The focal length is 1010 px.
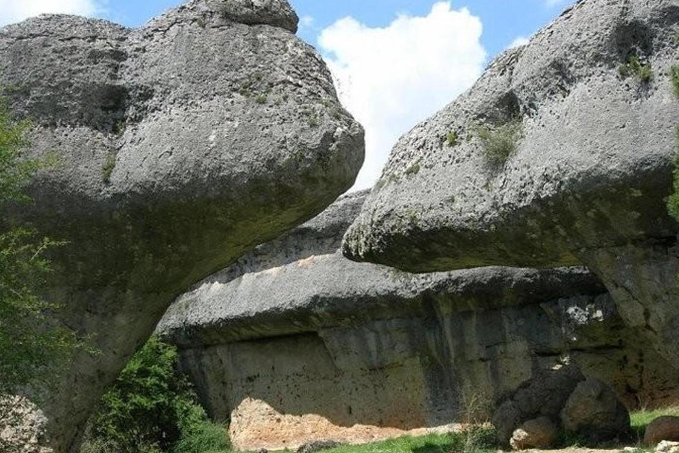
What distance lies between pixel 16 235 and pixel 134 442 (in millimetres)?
15144

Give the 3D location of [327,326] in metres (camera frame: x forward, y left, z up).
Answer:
(22.46, 0.27, -2.21)

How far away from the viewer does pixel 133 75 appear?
1264cm

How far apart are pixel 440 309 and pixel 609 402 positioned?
5.62 meters

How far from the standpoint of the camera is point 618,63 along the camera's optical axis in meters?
12.6

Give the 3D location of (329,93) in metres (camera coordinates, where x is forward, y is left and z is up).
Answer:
(12.35, 0.13, 1.62)

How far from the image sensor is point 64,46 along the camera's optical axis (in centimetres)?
1255

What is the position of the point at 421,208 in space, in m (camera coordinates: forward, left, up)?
(14.53, -1.17, 0.26)

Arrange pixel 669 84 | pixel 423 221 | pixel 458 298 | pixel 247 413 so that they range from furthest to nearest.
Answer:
pixel 247 413
pixel 458 298
pixel 423 221
pixel 669 84

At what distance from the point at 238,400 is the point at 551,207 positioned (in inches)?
551

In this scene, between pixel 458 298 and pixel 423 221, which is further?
pixel 458 298

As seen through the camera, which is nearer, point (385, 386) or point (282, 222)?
point (282, 222)

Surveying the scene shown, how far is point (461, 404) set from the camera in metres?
20.2

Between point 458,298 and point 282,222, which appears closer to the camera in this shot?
point 282,222

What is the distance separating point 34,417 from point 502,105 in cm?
752

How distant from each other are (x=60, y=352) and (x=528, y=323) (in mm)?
11723

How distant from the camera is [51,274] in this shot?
12.3 meters

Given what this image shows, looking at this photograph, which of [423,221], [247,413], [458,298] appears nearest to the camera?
[423,221]

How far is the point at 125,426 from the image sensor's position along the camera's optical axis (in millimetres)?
23796

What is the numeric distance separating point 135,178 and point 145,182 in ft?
0.49

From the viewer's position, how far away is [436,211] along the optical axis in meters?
14.3

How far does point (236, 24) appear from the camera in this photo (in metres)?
12.4

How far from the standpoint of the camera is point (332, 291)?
21.6 meters
